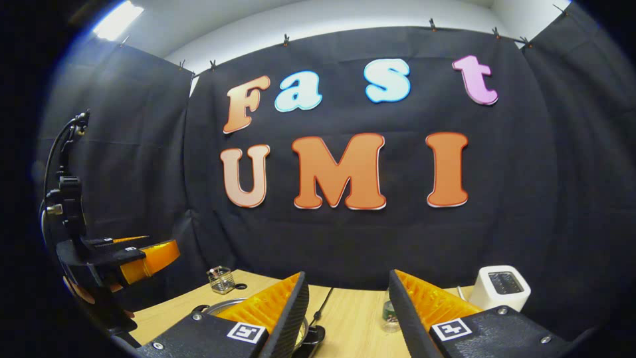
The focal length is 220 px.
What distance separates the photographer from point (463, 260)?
611 millimetres

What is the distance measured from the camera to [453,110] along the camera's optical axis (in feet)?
2.079

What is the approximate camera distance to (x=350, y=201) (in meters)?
0.756

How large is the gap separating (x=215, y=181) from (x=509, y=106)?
52.32 inches

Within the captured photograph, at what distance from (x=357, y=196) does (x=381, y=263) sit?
0.975 feet

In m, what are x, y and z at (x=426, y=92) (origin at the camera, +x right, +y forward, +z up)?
(0.380, 0.665, 0.366)

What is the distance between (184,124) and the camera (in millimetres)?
1071

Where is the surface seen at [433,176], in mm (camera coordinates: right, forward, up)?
(385, 662, 16)

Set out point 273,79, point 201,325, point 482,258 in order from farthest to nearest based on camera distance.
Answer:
point 273,79
point 482,258
point 201,325

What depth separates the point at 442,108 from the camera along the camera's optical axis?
25.47 inches

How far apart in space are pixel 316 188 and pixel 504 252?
78.9cm

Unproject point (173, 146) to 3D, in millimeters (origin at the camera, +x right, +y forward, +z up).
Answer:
(-824, 1035, 229)

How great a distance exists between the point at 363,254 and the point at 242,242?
0.550 meters

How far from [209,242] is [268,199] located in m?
0.481

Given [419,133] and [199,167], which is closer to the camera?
[419,133]

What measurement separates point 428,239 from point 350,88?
0.686 meters

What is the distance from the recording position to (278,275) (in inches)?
34.46

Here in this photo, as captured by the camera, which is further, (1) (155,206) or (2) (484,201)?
(1) (155,206)

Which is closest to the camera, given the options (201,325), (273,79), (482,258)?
(201,325)

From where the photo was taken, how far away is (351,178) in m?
0.754

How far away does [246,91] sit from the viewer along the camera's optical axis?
94.5 centimetres

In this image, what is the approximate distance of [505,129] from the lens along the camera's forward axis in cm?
55.6

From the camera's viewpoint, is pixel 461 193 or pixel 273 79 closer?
pixel 461 193
